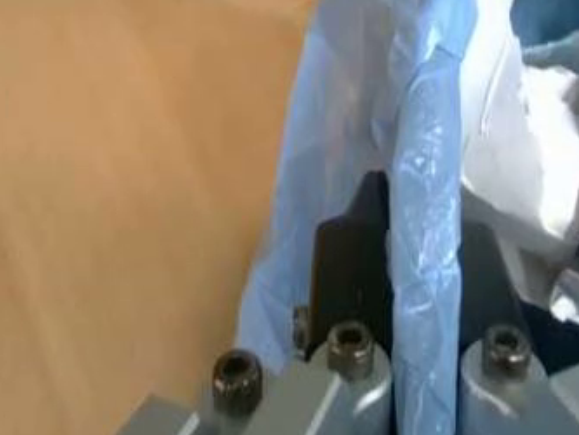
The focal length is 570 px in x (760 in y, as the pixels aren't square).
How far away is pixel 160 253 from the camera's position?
1.542 feet

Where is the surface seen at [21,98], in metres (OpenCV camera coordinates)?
(-0.233, -0.079, 0.519)

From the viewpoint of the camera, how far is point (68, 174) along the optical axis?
1.616ft

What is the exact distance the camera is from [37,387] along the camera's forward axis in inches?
17.03

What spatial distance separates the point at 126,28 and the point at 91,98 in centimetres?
6.4

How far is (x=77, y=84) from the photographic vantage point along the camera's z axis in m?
0.53

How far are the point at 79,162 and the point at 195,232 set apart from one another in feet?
0.37

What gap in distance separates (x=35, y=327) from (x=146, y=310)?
0.266ft

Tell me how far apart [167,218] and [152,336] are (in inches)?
3.00

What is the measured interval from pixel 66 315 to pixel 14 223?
0.253ft

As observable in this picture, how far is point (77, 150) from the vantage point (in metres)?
0.50

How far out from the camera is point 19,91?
521mm

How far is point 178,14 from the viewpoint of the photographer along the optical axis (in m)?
0.56

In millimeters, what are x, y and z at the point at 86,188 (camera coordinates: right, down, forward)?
(-167, -18, 489)

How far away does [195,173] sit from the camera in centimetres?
49.6

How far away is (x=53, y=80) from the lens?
0.53 m

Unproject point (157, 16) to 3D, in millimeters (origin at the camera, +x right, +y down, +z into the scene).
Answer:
(-125, -144, 554)
